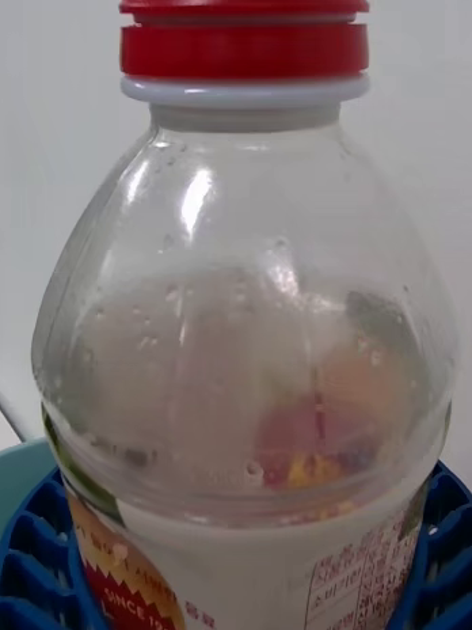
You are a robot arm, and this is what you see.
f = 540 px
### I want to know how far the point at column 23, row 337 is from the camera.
Close to 68.7 centimeters.

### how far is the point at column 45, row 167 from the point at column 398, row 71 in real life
About 40.3 centimeters apart.

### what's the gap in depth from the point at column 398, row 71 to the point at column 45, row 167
I'd say 31.2 centimeters.

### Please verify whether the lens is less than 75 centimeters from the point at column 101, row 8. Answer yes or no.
Yes

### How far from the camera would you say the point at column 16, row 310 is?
Roughly 68.5 centimeters from the viewpoint.

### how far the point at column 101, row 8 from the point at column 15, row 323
Around 44.8 centimeters, point to point.

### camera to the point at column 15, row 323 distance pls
70.3 centimeters, roughly.

